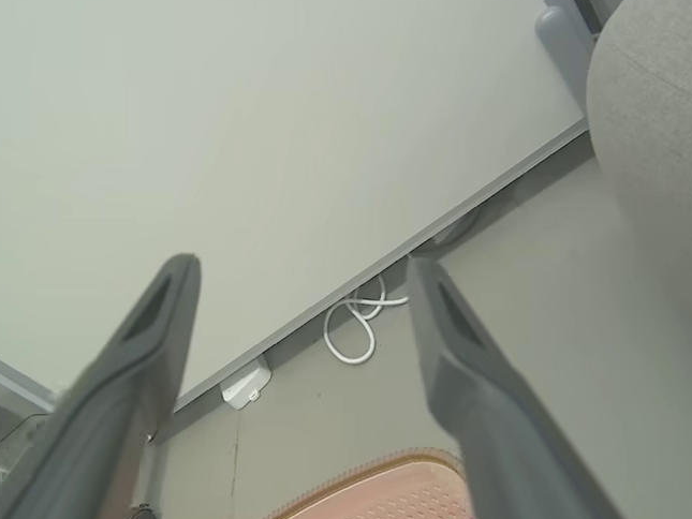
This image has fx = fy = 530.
[INFO] estimated depth of point x=302, y=177: 72.0 cm
[INFO] camera range to point x=509, y=119: 71.9 cm
[INFO] farther from lens, point x=145, y=340 or point x=132, y=209: point x=132, y=209
[INFO] Euclidean point x=302, y=177–point x=145, y=340: 65.1 cm
[INFO] point x=254, y=435 z-depth: 87.0 cm
[INFO] estimated depth of point x=398, y=234: 79.8 cm
[INFO] range to point x=503, y=334: 69.6 cm
[INFO] dist point x=254, y=435 to point x=503, y=334: 44.2 cm
